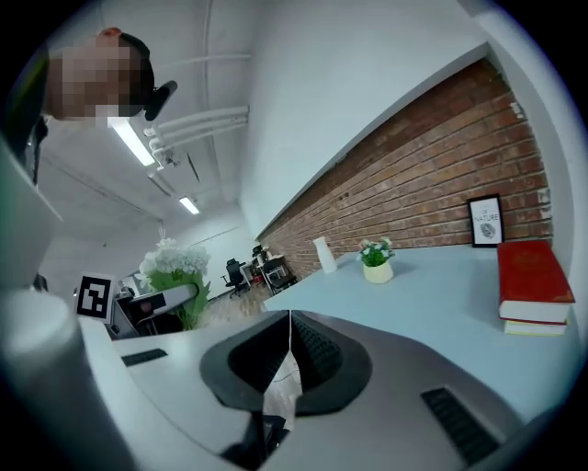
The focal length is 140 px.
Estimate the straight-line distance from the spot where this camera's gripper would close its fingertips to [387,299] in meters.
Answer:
0.505

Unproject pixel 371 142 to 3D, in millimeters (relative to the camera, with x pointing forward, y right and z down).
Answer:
(627, 463, -561)

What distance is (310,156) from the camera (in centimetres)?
93.3

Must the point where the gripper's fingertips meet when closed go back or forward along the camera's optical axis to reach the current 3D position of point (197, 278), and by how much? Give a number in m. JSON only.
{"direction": "forward", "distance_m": 0.096}

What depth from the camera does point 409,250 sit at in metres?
0.656

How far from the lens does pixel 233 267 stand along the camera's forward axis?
13.990 ft

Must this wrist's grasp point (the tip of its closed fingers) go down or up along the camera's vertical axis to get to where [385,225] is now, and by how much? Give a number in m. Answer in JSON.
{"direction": "up", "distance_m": 0.147}

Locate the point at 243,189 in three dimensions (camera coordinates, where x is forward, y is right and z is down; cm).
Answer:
(320.5, -114.2, -124.4)

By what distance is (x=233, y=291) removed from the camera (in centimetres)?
451.2

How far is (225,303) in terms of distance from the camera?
3.659 metres

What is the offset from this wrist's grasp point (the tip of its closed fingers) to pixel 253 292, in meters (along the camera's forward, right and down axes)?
(3.624, -1.048, 1.405)

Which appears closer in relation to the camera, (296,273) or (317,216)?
(317,216)

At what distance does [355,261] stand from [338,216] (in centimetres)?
42.6

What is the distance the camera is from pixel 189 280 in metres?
0.194

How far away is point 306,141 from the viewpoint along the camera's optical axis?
0.885 metres

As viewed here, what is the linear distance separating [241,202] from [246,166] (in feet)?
6.663

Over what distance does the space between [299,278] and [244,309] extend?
1.424 meters

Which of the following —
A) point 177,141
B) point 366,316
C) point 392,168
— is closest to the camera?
point 366,316

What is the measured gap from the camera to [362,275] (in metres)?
0.675

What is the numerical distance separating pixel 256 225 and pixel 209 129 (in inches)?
94.89

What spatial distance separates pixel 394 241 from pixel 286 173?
112.7cm

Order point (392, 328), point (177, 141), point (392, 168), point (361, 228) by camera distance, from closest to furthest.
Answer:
point (392, 328)
point (392, 168)
point (361, 228)
point (177, 141)

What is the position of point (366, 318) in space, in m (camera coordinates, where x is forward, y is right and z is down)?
(0.391, 0.251, 0.259)

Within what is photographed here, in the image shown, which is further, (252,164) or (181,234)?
(181,234)

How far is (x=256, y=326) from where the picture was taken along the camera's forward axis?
0.255ft

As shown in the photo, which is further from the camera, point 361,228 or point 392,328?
point 361,228

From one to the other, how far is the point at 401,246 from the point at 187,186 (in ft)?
13.497
